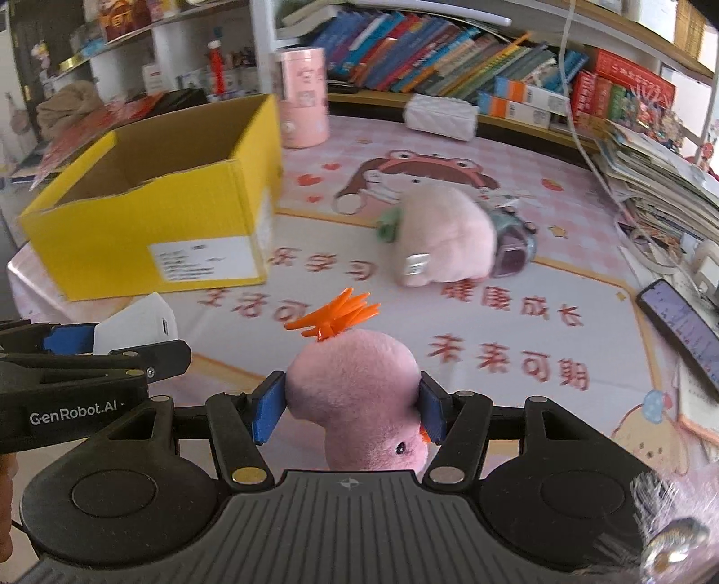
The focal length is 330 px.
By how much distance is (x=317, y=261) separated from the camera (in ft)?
0.994

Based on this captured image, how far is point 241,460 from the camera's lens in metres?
0.061

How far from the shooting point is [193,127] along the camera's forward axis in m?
0.351

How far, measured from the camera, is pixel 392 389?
116mm

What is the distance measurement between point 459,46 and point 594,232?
44.5cm

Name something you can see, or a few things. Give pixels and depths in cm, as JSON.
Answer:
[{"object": "pink plush toy", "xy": [360, 395], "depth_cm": 11.5}]

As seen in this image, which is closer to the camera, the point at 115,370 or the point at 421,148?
the point at 115,370

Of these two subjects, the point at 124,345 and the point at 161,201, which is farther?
the point at 161,201

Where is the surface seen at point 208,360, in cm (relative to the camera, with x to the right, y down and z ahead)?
(-10.4, 4.6, 23.2)

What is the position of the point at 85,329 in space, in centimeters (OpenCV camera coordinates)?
(-16.6, 1.9, 16.4)

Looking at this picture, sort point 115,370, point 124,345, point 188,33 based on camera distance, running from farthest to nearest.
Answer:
point 188,33 > point 124,345 > point 115,370

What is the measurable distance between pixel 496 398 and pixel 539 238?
0.213m

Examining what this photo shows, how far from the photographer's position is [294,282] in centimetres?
28.5

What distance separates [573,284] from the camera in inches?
10.98

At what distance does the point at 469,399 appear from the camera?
0.093 m

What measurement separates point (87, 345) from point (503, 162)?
562 millimetres

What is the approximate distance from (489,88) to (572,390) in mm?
587

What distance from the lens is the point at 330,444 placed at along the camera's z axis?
0.119m
